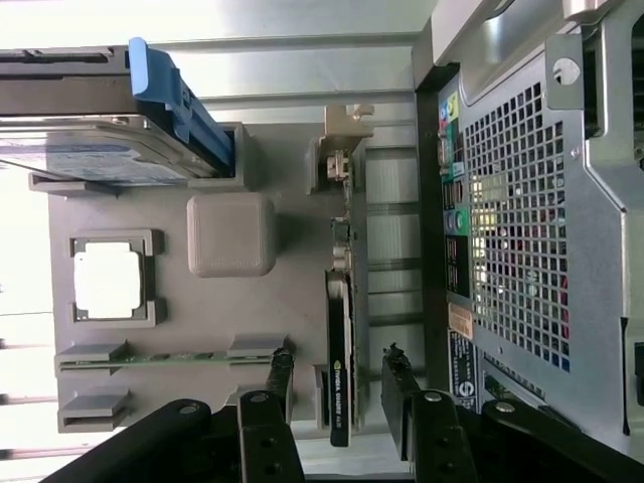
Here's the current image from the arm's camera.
Input: Taking depth into account, what's the distance between point (73, 279) and point (78, 162)? No need to be exact.
Output: About 10cm apart.
Input: Distance from point (128, 118) to the gpu at pixel (338, 313)? No need to be exact.
Output: I'd say 13cm.
Input: How much distance separates the camera from the gpu at pixel (338, 313)? No need to be exact.
Output: 20cm.
Input: Give the depth of point (139, 287) relative to the camera. No need to be exact.
Output: The depth is 26cm.
Input: What distance separates point (73, 279) from the camera? No need to be exact.
Output: Approximately 25cm.
